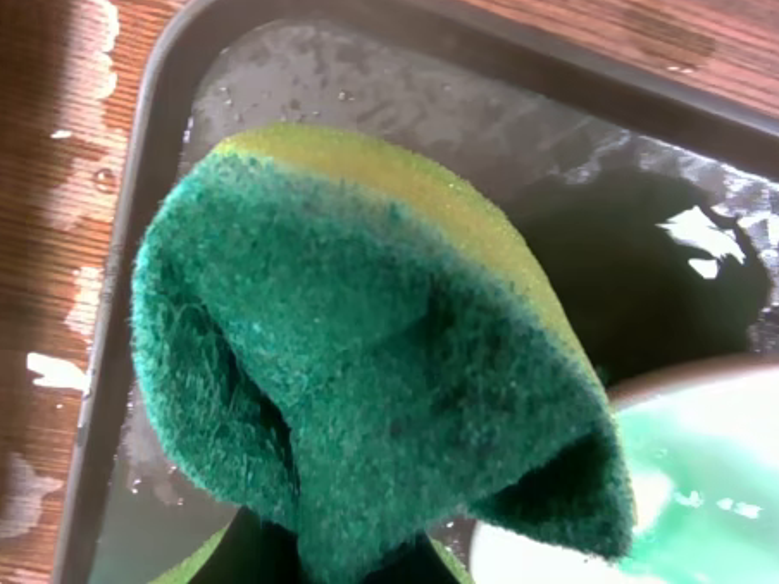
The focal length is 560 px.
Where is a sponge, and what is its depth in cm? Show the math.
Position in the image: (376, 402)
Edge pixels: (136, 369), (568, 329)
Apparent size = √((568 − 136)² + (369 − 329)²) = 434 px
Actual size ≈ 5.6 cm
Depth = focal length × actual size / apparent size = 560 × 5.6 / 434 = 7.2 cm
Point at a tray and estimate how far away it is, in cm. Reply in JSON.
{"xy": [691, 211], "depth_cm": 19.1}
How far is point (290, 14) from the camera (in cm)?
15.9
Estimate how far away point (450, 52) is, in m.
0.17
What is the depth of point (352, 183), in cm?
6.8
